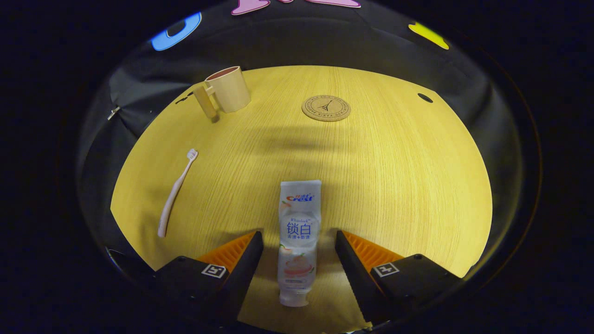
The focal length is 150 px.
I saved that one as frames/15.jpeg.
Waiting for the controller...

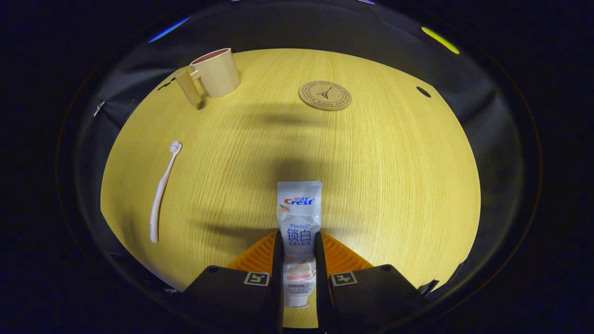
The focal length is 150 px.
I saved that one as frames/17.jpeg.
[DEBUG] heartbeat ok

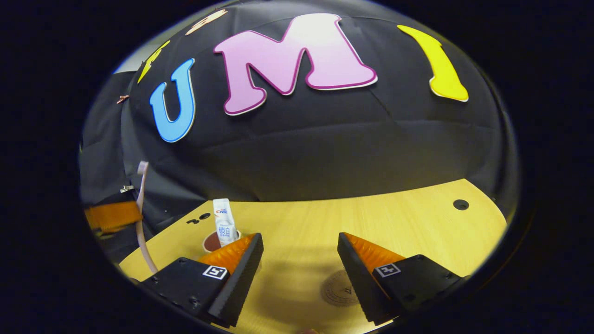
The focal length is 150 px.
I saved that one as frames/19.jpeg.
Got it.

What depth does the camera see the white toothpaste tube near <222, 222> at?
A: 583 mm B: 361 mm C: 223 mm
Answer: C
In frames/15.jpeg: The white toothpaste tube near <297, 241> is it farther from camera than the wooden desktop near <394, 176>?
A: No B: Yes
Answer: A
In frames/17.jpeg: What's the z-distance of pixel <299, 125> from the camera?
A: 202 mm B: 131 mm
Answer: A
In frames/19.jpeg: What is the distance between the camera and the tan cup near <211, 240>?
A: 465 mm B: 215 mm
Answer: B
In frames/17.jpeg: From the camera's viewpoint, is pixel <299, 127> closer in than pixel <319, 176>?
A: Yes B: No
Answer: B
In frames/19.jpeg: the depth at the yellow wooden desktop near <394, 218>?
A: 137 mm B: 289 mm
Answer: B
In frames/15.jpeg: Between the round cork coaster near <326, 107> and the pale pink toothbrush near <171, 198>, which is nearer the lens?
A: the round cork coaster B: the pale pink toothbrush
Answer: B
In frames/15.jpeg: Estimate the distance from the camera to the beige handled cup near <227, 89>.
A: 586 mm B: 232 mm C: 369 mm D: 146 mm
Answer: B
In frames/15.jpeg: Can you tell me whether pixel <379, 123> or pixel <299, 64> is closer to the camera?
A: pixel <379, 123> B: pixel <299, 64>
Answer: A
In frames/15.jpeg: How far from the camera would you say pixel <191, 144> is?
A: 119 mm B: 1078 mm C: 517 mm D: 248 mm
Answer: D
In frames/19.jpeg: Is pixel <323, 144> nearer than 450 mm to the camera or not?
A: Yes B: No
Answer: A
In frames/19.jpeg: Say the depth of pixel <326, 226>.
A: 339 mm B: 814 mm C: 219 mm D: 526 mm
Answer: A
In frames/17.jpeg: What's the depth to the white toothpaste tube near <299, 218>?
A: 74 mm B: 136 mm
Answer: B
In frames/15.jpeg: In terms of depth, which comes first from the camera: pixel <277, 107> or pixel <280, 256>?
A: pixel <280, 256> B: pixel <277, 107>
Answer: A
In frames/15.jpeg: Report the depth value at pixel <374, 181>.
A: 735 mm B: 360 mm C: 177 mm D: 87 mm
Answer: C
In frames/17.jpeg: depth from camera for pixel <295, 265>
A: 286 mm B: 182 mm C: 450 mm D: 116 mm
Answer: D
